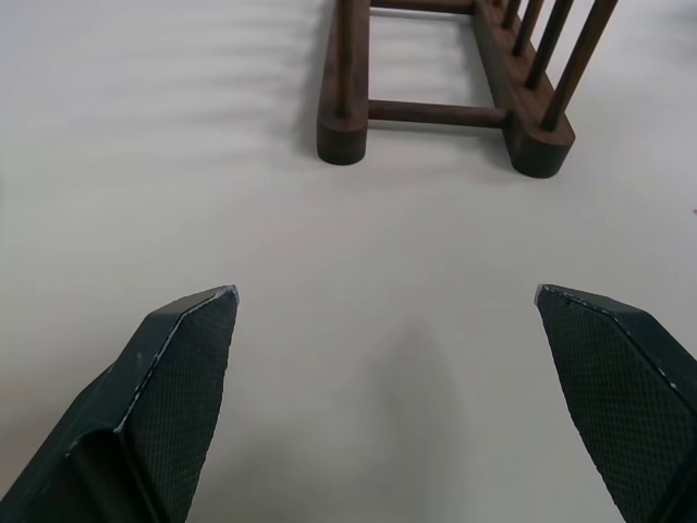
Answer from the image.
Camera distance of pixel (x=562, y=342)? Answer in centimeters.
9.2
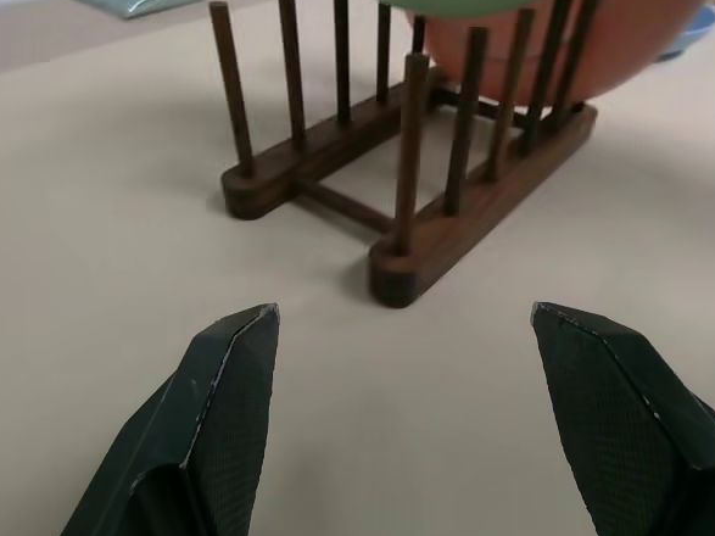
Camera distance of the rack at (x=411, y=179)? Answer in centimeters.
17.6
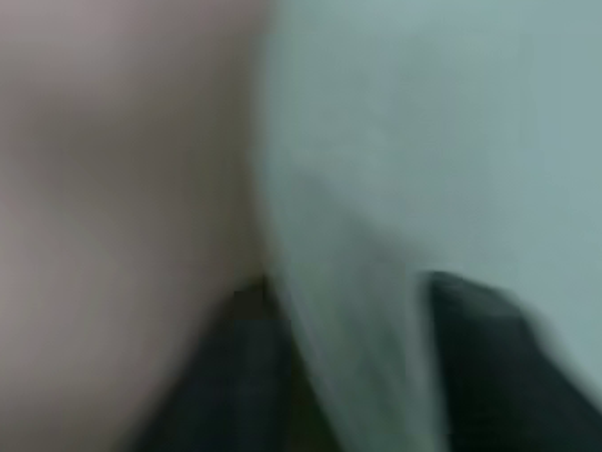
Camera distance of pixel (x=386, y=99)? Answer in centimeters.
11.4
